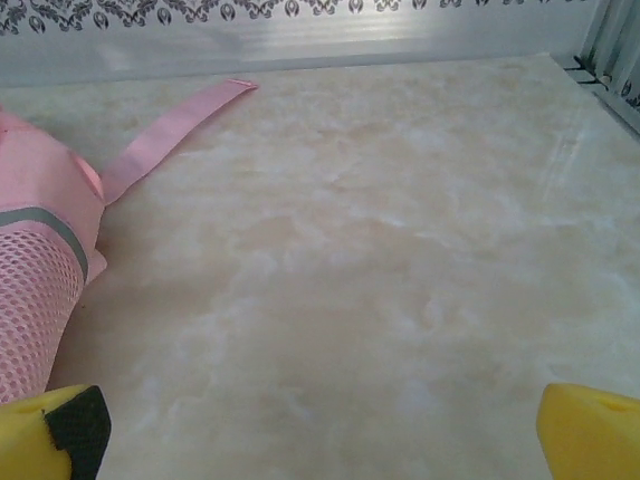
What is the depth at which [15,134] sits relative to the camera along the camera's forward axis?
0.231 meters

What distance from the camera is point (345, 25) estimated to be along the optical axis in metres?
0.434

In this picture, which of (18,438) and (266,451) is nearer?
(18,438)

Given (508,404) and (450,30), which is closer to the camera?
(508,404)

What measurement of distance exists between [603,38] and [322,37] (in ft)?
0.937

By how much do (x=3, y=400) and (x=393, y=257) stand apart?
0.178 meters

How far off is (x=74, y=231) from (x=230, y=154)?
0.141 meters

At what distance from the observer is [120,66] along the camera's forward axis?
0.452 meters

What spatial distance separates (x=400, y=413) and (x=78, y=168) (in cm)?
20.5

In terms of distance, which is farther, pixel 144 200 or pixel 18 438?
pixel 144 200

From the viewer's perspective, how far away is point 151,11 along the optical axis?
41.8 cm

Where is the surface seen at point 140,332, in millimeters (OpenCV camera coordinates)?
(-87, 45, 211)

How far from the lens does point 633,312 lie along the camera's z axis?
20.6cm

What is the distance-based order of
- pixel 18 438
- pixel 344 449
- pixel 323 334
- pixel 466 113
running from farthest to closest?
pixel 466 113 → pixel 323 334 → pixel 344 449 → pixel 18 438

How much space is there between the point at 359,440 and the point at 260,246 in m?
0.119

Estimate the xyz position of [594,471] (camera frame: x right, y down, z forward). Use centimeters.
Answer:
(4.8, 4.1, 7.6)

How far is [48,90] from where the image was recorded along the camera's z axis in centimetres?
41.3

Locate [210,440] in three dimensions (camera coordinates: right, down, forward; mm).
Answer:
(-43, 79, 172)

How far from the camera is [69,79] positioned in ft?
1.503

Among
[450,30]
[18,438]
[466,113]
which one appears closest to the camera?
[18,438]

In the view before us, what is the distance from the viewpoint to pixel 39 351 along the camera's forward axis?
156 millimetres

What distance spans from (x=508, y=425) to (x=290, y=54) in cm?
40.0

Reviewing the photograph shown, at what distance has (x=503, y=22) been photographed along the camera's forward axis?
1.440 feet
